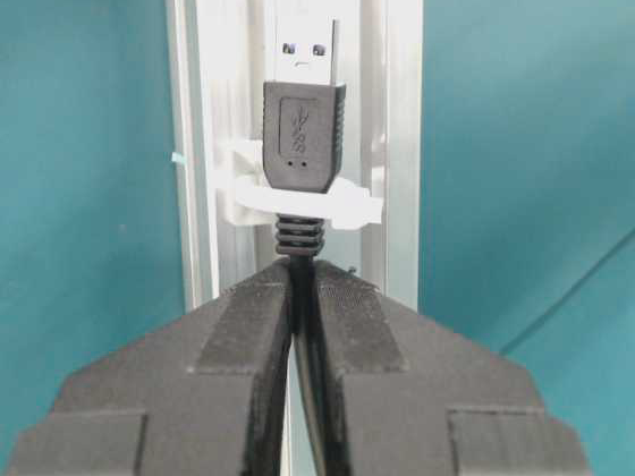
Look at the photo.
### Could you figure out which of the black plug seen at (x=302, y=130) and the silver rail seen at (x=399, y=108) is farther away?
silver rail

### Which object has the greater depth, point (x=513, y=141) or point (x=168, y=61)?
point (x=513, y=141)

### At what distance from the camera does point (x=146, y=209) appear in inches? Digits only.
7.7

